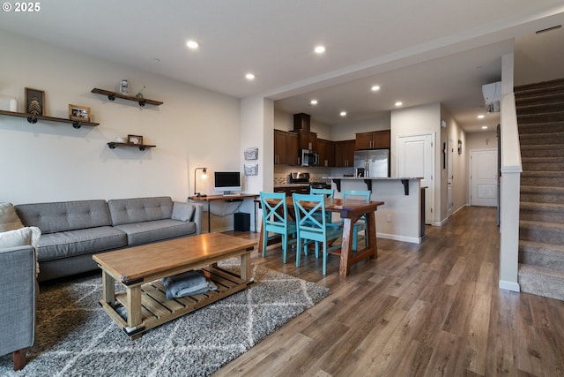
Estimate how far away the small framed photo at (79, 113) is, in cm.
340.4
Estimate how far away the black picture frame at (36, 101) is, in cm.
310.2
